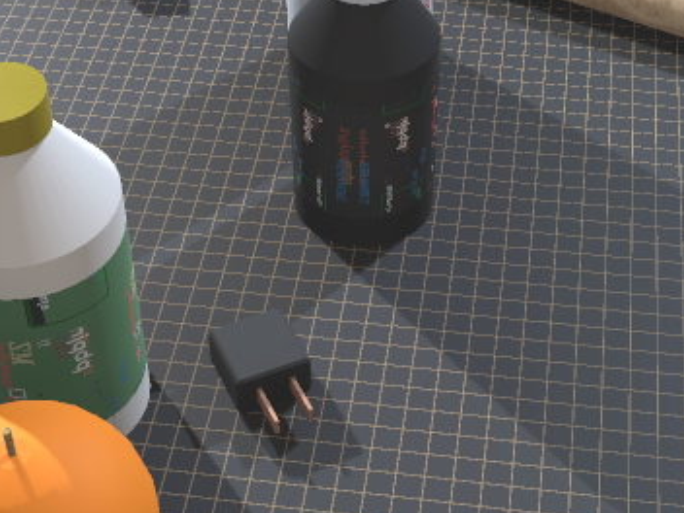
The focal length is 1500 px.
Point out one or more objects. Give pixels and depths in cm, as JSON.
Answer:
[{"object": "bottle", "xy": [32, 255], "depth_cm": 45.5}, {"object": "plug", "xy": [261, 364], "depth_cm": 53.0}]

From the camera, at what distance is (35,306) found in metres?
0.467

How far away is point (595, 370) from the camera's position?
551 mm

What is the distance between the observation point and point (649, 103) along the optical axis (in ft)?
2.174

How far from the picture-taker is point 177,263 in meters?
0.593

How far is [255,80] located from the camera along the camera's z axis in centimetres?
67.8

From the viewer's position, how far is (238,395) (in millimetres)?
529
